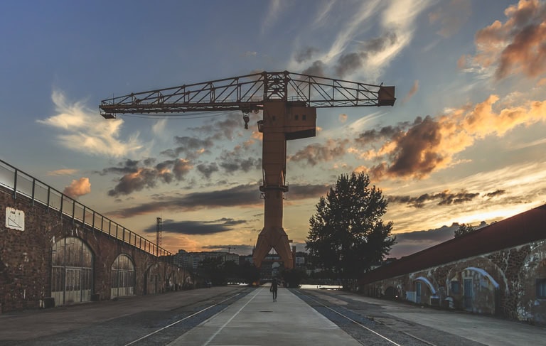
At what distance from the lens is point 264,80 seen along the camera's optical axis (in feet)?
237

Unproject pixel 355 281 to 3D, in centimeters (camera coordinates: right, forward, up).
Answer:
(1059, 6819, -1390)

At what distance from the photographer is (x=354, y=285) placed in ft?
223

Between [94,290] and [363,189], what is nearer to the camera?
[94,290]

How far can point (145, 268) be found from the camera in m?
57.3

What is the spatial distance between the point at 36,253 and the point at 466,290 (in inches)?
1020

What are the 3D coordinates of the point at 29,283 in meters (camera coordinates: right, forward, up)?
(-14.26, 31.23, -6.49)

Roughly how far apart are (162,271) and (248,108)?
79.5 feet

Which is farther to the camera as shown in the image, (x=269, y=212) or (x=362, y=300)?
(x=269, y=212)

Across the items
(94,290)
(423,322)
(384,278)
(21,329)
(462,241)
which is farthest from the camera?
(384,278)

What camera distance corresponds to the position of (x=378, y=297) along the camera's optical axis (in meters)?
52.2

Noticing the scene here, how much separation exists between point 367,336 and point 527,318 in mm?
10773

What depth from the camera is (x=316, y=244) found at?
7162 cm

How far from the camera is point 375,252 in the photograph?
2746 inches

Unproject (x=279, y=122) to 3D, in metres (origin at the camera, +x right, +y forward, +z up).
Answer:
(0.79, 70.12, 6.64)

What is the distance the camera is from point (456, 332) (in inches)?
805

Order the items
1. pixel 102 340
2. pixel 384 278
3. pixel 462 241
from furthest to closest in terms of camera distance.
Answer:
1. pixel 384 278
2. pixel 462 241
3. pixel 102 340

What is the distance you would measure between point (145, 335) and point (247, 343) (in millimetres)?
4297

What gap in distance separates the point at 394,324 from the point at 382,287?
1132 inches

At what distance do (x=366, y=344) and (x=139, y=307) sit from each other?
2132 cm

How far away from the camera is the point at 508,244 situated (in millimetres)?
27422

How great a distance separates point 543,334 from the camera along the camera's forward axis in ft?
66.2

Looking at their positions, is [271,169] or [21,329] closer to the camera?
[21,329]
